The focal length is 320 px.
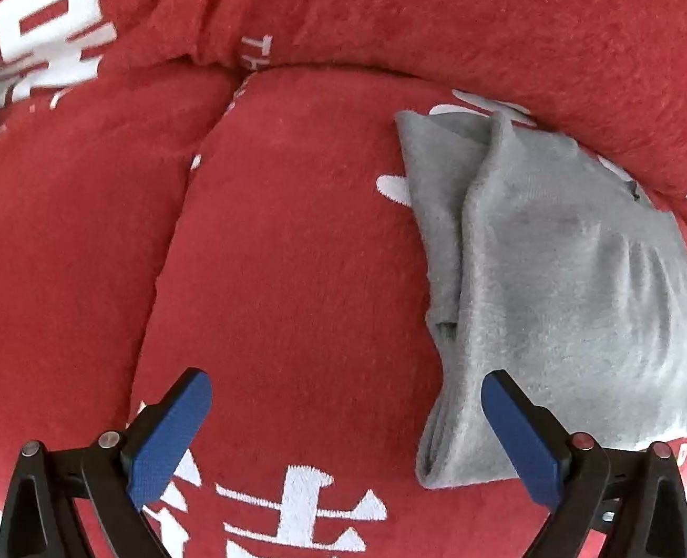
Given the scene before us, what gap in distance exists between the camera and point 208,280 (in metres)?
0.18

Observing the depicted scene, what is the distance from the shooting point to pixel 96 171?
7.18 inches

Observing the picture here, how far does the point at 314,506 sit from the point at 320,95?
11.09 inches

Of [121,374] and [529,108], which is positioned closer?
[121,374]

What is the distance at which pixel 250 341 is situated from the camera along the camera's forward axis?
0.558 ft

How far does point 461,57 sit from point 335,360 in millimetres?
237

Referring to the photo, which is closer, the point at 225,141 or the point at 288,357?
the point at 288,357

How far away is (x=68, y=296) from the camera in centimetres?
15.9

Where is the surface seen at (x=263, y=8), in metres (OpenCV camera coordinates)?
(-0.060, -0.201, 0.173)

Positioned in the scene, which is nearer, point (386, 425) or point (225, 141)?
point (386, 425)

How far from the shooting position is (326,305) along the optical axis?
178 millimetres

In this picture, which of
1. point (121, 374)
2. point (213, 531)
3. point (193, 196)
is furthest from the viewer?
point (193, 196)

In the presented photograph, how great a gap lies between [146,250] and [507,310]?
0.23 m

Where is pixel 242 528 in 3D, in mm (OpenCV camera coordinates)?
(-56, 140, 136)

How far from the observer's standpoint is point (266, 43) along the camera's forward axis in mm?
211

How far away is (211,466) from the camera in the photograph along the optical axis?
14.7 centimetres

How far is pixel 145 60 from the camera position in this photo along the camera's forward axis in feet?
0.64

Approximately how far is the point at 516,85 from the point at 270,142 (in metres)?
0.21

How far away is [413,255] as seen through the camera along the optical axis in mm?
190

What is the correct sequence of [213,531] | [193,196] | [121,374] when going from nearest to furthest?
[213,531] < [121,374] < [193,196]

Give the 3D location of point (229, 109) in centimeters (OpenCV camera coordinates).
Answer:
(-9.6, -14.3, 23.5)

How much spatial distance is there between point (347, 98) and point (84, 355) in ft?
0.88

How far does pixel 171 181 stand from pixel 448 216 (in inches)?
7.57
